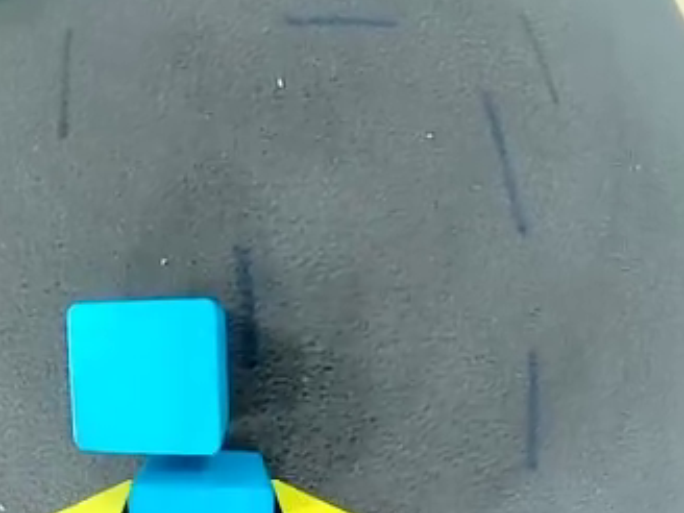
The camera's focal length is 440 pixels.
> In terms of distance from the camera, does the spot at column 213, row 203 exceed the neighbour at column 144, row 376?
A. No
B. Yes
B
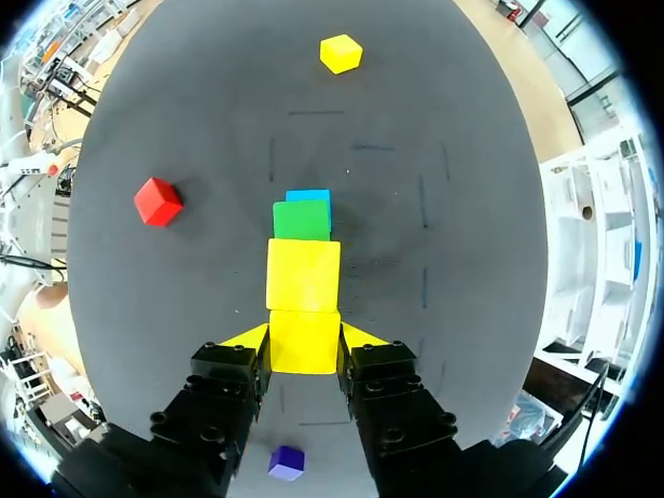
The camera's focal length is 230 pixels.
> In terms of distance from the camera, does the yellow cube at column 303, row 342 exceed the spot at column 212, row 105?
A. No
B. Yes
A
